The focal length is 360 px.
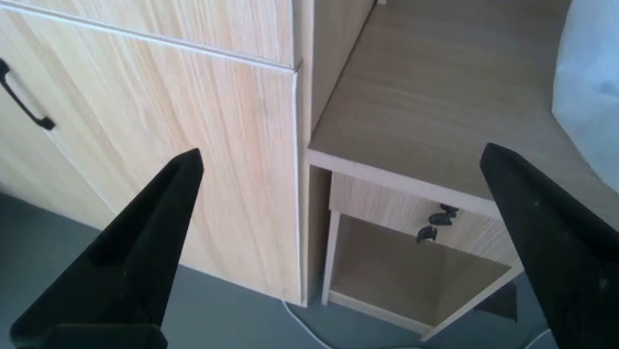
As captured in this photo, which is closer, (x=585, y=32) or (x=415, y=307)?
(x=585, y=32)

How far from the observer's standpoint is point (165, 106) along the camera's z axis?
1.417ft

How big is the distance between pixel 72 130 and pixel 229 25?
0.388 metres

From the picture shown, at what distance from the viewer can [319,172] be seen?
0.497 m

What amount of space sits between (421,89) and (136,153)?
1.383 feet

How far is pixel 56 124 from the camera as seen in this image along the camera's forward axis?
0.560m

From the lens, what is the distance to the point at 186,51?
0.352m

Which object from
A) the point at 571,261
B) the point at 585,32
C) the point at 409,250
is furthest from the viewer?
the point at 409,250

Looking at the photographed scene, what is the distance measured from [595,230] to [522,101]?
1.464 feet

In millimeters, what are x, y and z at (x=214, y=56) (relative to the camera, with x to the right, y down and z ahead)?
(-89, -112, 346)

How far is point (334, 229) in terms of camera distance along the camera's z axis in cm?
61.0

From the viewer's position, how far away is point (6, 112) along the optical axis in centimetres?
59.7

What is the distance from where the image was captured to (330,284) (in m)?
0.842

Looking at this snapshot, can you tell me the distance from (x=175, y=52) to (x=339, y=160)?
0.205m

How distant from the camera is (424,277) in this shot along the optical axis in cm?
92.1

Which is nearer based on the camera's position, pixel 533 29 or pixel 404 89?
pixel 404 89

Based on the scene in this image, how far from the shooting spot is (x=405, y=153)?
1.359ft

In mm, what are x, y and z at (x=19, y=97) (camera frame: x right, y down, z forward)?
(-421, -112, 525)

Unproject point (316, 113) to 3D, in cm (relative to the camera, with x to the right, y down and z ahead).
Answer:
(1.0, -6.9, 41.8)

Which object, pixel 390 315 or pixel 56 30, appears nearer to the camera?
pixel 56 30

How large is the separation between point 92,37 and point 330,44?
0.251 m

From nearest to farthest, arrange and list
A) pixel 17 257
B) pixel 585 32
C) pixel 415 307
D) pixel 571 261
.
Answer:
pixel 571 261, pixel 585 32, pixel 415 307, pixel 17 257

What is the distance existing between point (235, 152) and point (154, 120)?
11.3 centimetres
